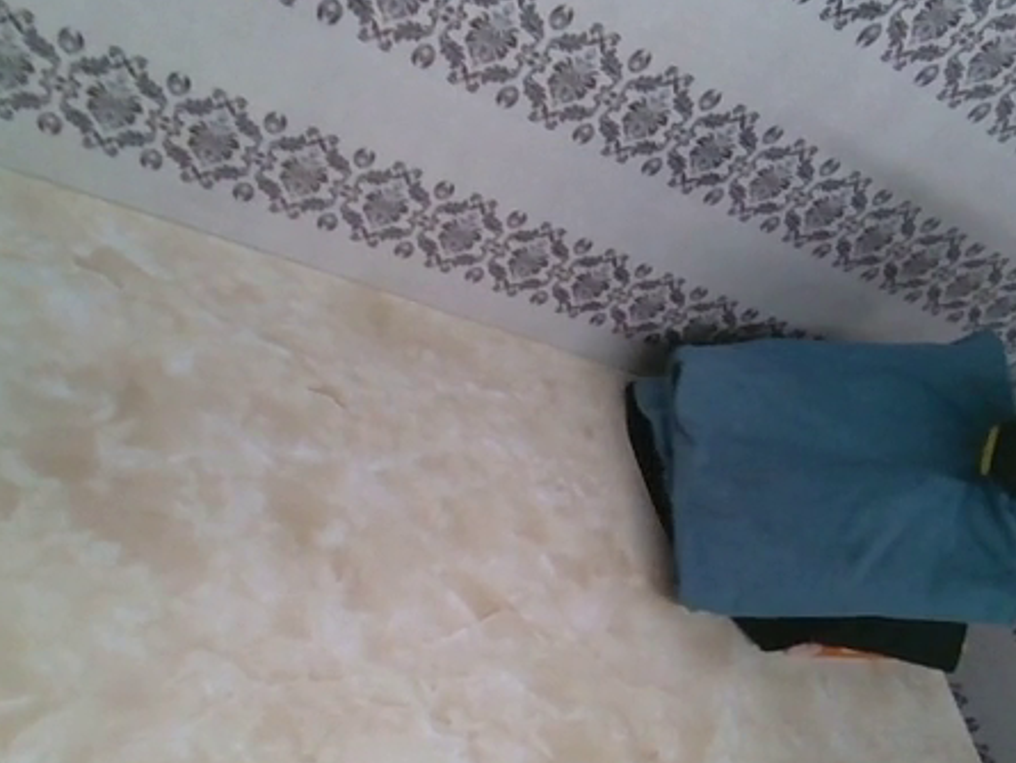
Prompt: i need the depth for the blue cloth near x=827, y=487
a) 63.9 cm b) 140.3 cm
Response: a

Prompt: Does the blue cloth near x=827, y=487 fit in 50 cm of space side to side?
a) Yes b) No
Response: a

